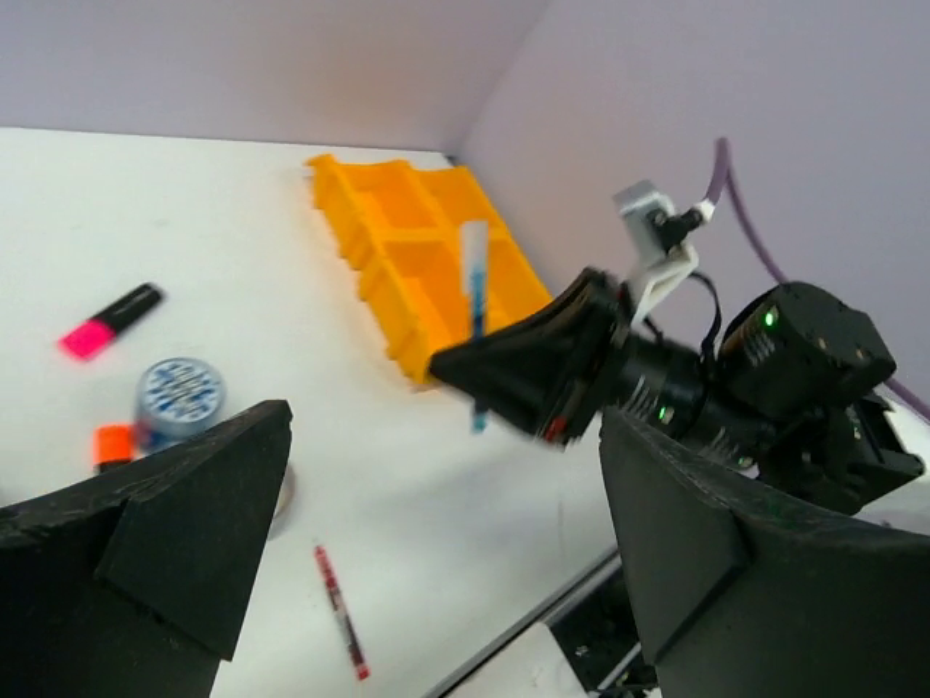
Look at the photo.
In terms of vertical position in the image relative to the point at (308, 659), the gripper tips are further up.
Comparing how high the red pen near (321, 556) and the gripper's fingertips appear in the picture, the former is lower.
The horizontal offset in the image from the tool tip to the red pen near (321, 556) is 12.3 cm to the left.
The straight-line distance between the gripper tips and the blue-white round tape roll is 38.1 cm.
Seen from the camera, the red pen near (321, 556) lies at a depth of 50.9 cm.
